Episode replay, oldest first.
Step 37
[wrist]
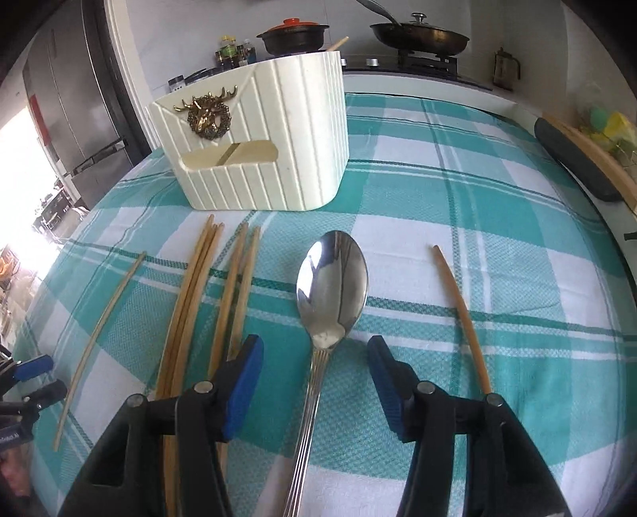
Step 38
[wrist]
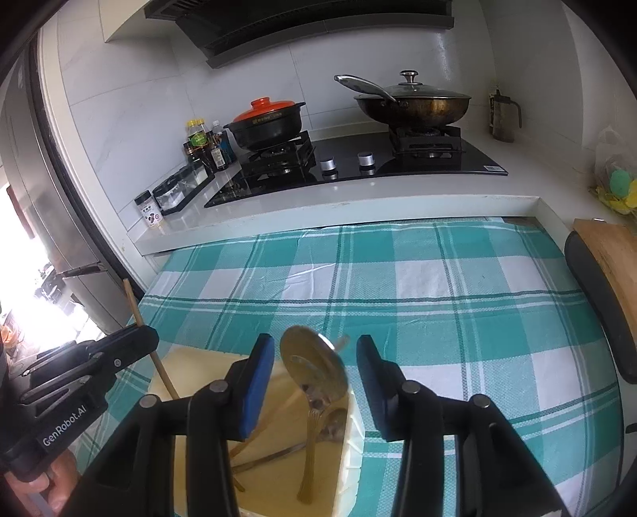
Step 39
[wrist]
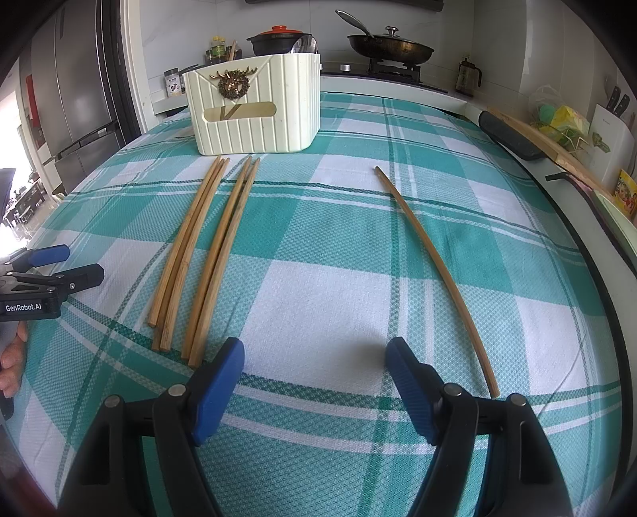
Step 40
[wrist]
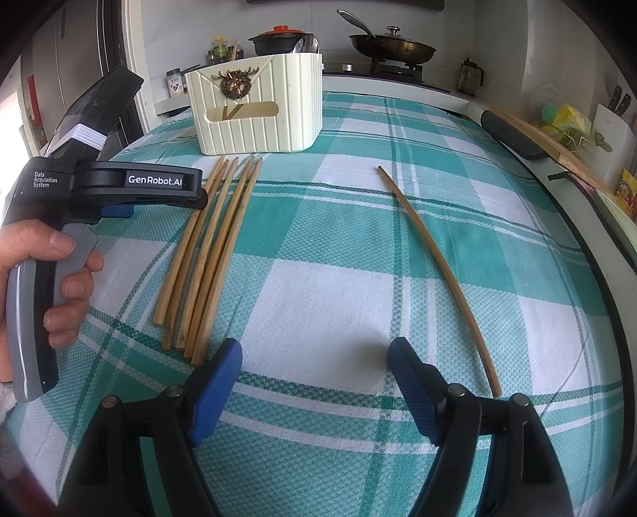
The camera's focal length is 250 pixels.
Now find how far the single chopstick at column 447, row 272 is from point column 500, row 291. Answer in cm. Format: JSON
{"estimate_cm": 4.8}
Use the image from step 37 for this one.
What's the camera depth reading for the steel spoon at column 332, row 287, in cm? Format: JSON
{"estimate_cm": 13.2}
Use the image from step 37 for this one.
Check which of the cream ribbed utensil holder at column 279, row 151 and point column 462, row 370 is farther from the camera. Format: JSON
{"estimate": "cream ribbed utensil holder at column 279, row 151"}
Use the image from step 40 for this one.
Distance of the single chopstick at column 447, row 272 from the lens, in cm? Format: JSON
{"estimate_cm": 14.3}
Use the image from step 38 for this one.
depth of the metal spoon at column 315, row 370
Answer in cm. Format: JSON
{"estimate_cm": 11.9}
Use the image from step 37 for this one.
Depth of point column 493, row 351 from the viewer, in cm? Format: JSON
{"estimate_cm": 10.7}
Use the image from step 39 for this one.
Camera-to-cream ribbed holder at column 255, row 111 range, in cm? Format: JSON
{"estimate_cm": 22.9}
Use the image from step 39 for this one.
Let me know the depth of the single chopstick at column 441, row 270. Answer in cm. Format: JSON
{"estimate_cm": 14.6}
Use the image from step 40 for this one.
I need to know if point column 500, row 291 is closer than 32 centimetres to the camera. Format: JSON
{"estimate": true}
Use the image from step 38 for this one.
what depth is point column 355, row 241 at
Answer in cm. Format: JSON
{"estimate_cm": 41.7}
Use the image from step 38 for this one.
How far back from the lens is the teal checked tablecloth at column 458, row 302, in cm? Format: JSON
{"estimate_cm": 28.3}
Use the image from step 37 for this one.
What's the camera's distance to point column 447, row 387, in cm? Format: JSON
{"estimate_cm": 10.3}
